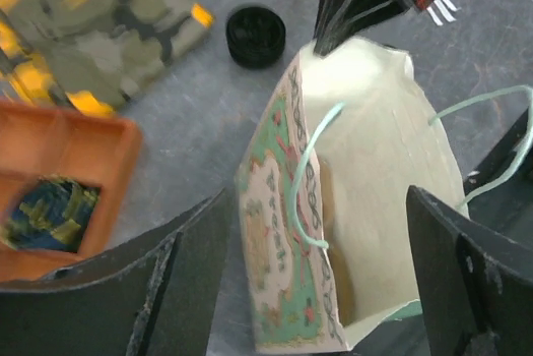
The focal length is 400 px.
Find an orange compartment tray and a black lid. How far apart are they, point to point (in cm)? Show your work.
Orange compartment tray: at (38, 141), depth ≈ 51.8 cm
Black lid: at (254, 28), depth ≈ 60.9 cm
Difference across the image ≈ 32.1 cm
Depth difference = 60.9 - 51.8 = 9.1 cm
Distance = sqrt(difference across the image^2 + depth difference^2) = sqrt(32.1^2 + 9.1^2) = 33.4 cm
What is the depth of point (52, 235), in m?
0.42
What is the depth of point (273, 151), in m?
0.34
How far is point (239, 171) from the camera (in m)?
0.49
